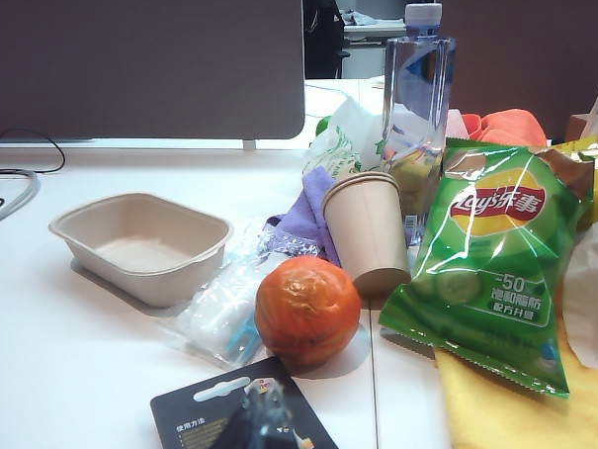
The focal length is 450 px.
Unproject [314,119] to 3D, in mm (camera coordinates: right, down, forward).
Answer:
(34, -225, 961)

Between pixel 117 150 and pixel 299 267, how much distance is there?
615mm

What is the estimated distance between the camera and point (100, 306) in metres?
0.402

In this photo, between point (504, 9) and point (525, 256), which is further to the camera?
point (504, 9)

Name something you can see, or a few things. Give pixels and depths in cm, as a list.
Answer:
- green crisp bag [493, 272]: 29.8 cm
- paper cup [365, 232]: 38.2 cm
- black card [197, 425]: 27.0 cm

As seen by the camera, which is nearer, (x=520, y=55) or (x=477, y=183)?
(x=477, y=183)

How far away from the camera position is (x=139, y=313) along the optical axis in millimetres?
391

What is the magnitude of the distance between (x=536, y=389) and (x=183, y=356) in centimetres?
24.5

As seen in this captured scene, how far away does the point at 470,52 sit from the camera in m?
0.643

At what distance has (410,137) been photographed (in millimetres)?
450

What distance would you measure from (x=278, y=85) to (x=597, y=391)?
57.9 cm

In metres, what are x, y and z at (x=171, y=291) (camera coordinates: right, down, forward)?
(-0.108, 0.056, 0.381)

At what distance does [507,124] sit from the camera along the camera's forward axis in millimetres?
529

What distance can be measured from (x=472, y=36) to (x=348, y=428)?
1.871 feet

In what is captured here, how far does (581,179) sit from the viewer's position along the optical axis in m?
0.330

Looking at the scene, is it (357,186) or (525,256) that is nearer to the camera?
(525,256)

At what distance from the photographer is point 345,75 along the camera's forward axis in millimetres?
3051

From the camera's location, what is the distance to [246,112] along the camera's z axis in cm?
73.4
